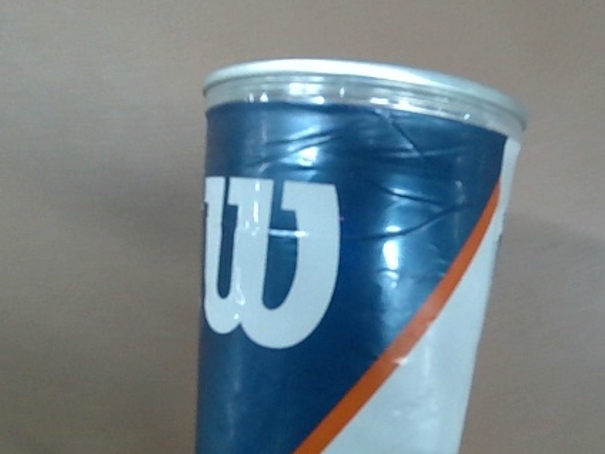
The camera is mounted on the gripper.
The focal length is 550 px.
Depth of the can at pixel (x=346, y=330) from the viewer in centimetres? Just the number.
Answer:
8.7
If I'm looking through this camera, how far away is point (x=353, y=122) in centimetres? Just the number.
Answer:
8.4
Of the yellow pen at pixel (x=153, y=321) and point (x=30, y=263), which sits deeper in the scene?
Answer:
Not found.
